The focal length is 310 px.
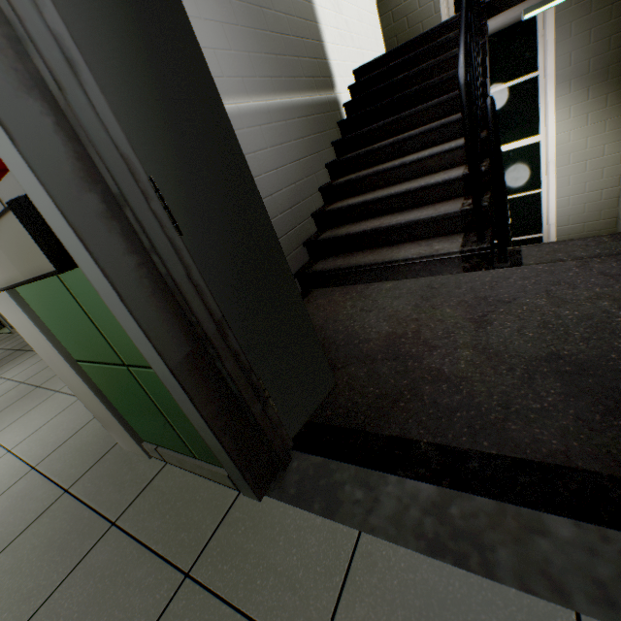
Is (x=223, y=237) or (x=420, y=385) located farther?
(x=420, y=385)

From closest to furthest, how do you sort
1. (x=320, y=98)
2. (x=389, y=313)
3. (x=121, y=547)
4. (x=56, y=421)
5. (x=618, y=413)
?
1. (x=618, y=413)
2. (x=121, y=547)
3. (x=389, y=313)
4. (x=56, y=421)
5. (x=320, y=98)

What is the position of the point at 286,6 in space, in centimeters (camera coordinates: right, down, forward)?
(-22, -281, 287)

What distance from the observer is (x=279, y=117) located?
2695 mm

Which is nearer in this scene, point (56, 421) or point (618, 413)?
point (618, 413)

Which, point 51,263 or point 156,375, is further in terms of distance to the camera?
point 156,375

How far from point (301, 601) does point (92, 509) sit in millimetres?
1101

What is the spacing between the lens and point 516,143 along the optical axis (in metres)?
5.18

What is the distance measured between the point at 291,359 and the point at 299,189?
2062mm

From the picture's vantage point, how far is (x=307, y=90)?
10.1ft

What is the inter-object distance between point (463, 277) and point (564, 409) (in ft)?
3.75

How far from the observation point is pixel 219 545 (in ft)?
3.43

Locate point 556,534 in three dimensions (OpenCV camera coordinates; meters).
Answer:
(0.62, 0.56, 0.78)

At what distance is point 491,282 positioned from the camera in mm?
1855

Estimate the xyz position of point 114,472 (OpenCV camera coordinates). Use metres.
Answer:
(-0.98, 0.81, 1.56)

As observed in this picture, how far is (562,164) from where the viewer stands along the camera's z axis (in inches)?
195

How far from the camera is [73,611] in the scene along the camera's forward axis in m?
1.03

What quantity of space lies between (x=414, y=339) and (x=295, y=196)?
71.4 inches

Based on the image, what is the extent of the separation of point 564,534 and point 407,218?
80.2 inches

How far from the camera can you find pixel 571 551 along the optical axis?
741 millimetres

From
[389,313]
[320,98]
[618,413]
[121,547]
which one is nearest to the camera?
[618,413]

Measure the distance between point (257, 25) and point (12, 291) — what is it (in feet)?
8.87

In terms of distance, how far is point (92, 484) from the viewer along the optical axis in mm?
1533
